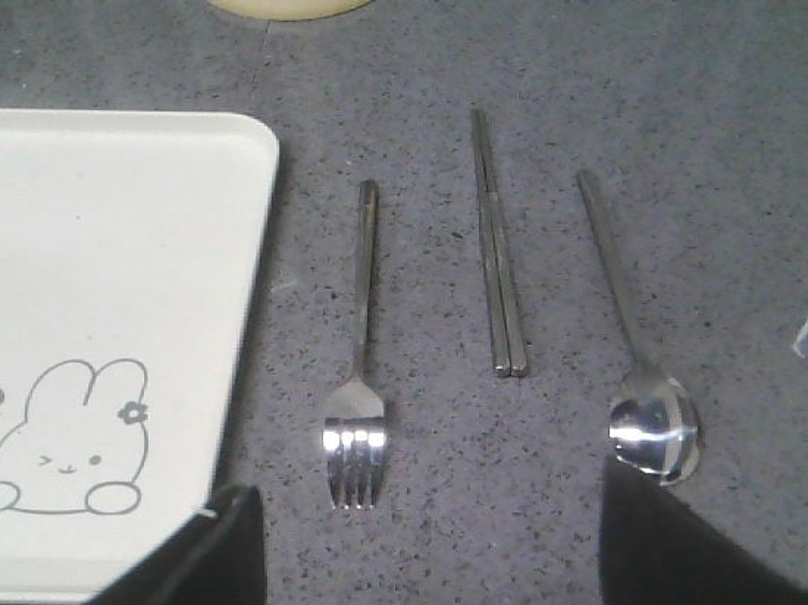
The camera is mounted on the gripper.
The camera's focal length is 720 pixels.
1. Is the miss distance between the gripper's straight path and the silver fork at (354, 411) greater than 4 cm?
yes
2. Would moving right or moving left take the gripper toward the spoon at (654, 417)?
right
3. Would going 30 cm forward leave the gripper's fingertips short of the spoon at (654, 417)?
no
